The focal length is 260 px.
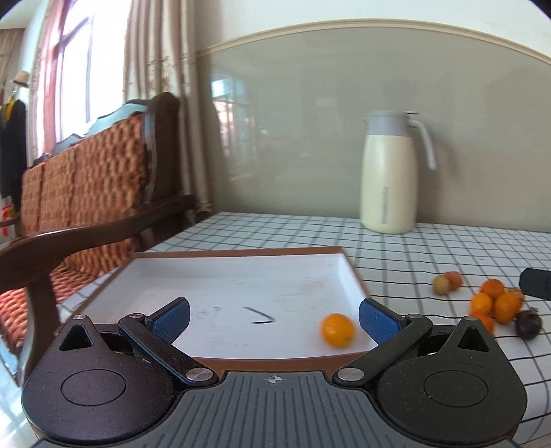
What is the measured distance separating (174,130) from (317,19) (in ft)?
1.833

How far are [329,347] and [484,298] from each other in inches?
8.25

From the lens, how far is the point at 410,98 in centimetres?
53.6

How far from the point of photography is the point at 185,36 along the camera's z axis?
2.015 feet

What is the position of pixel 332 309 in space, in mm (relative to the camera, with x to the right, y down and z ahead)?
(71, 88, 307)

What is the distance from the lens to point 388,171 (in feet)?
1.636

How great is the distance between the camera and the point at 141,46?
634 mm

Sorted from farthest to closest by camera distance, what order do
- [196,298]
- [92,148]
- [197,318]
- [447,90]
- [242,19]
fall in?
1. [92,148]
2. [242,19]
3. [447,90]
4. [196,298]
5. [197,318]

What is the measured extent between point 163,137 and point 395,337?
783 millimetres

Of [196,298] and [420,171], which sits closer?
[196,298]

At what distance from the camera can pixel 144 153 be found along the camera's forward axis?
65.8cm

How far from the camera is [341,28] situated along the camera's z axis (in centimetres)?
52.6

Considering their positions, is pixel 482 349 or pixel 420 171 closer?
pixel 482 349

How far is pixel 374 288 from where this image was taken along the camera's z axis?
346 mm

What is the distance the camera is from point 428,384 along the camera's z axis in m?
0.050

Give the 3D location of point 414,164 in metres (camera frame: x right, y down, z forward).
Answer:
(0.309, -0.166, 0.498)

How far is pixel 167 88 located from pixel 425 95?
0.788 m

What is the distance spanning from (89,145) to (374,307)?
42.60 inches

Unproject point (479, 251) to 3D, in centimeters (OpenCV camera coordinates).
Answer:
(42.3, 2.7, 41.0)

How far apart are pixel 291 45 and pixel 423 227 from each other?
2.039ft

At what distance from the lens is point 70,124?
123.0 cm

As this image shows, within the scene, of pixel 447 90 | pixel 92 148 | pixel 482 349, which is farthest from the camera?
pixel 92 148

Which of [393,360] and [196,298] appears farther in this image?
[196,298]
